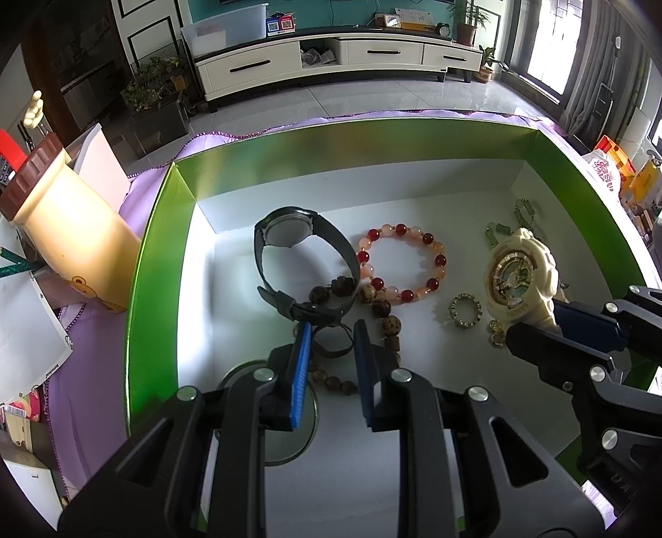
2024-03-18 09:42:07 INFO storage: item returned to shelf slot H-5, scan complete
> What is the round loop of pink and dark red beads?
A beaded bracelet
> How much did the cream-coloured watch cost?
The photo can't tell us what the watch cost.
> Tell me the distance between the camera and point column 127, row 329.
roughly 69 millimetres
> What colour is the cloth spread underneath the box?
Light purple
> Find which of the green box at column 153, row 255 and the black watch at column 289, row 231 lies farther from the camera.
the black watch
> Can you measure the black watch at column 289, row 231 to the green box at column 153, row 255?
roughly 83 millimetres
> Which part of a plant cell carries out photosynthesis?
The chloroplast
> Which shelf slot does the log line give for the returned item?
The log line gives shelf slot H-5.
> Could you figure out which of point column 406, row 394 and point column 161, row 218 is farther away?
point column 161, row 218
